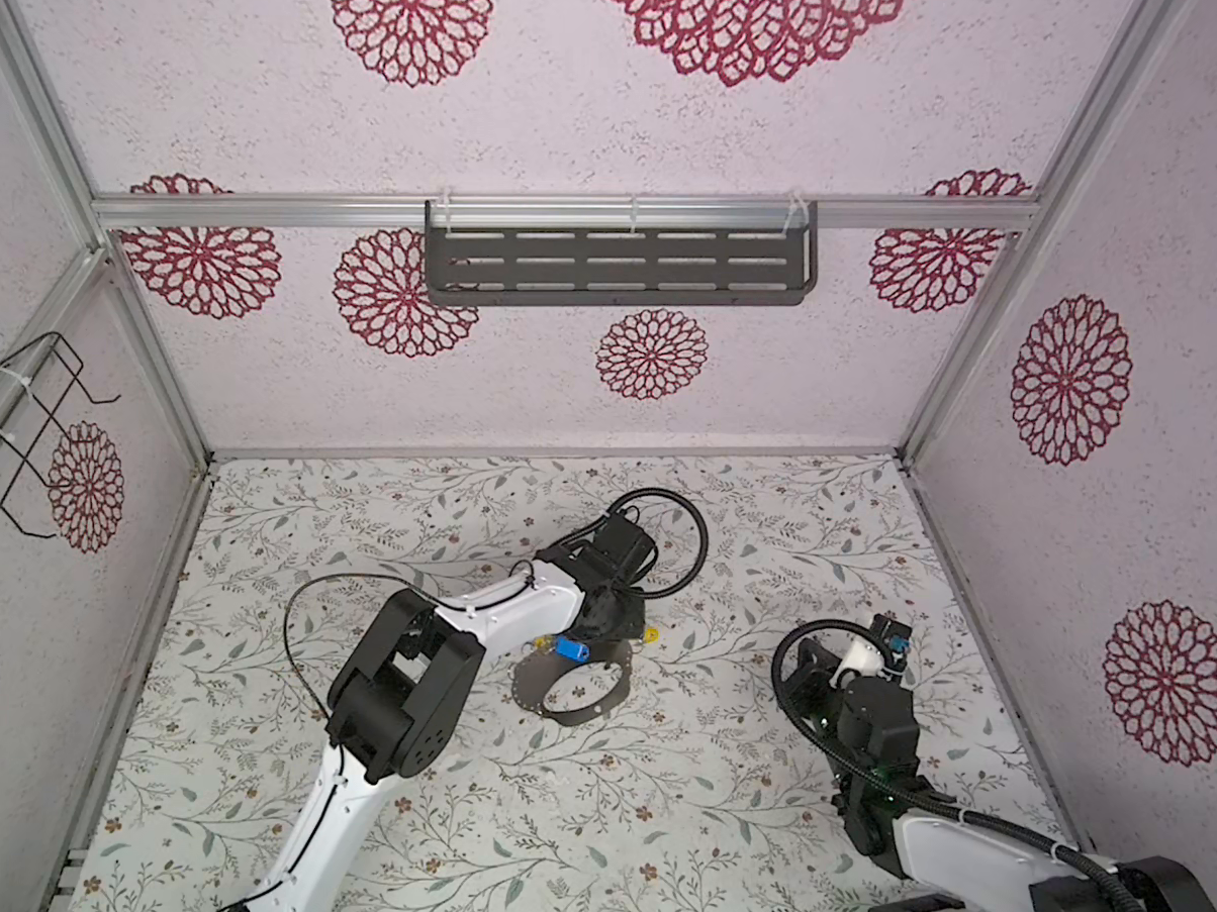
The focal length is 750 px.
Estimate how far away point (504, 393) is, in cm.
119.4
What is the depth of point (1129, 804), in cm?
82.8
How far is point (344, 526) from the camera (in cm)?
114.7
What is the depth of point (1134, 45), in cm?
79.5
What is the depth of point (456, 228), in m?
0.94
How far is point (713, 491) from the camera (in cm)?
119.4
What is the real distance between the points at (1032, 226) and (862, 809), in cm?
76.9
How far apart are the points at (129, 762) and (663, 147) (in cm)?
98.5
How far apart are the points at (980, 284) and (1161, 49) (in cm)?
30.7
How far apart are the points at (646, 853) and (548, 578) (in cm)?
35.5
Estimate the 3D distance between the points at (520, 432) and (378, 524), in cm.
28.8
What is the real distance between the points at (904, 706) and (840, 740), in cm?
7.0
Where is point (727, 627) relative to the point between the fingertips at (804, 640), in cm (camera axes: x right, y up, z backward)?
-5.5, -0.3, -13.7
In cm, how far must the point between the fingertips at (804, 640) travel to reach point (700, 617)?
17.2
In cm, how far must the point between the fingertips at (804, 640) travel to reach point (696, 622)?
17.2
